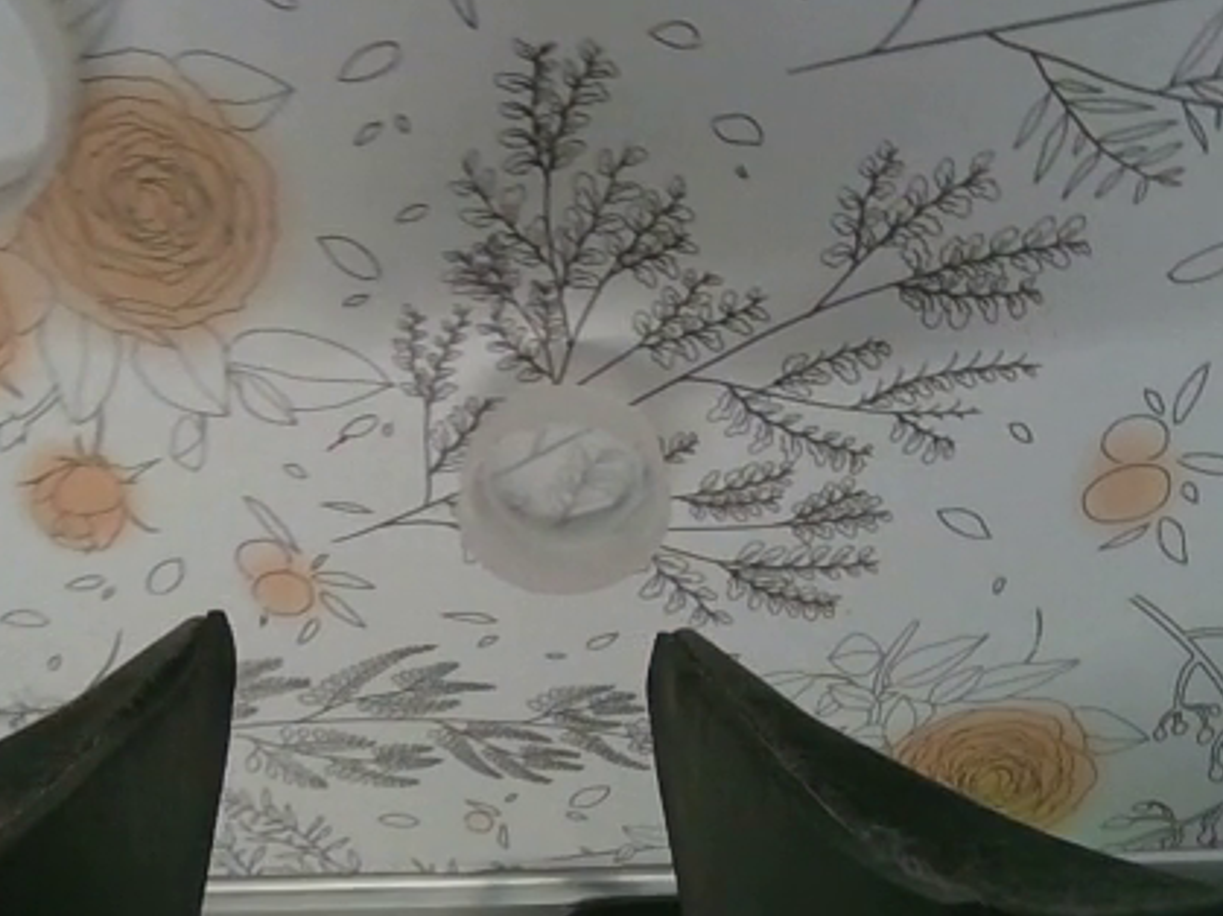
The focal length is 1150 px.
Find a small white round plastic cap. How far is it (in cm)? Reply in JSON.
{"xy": [567, 500], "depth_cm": 18.8}
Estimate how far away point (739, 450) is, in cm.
18.1
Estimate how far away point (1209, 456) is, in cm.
17.5
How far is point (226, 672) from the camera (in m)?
0.144
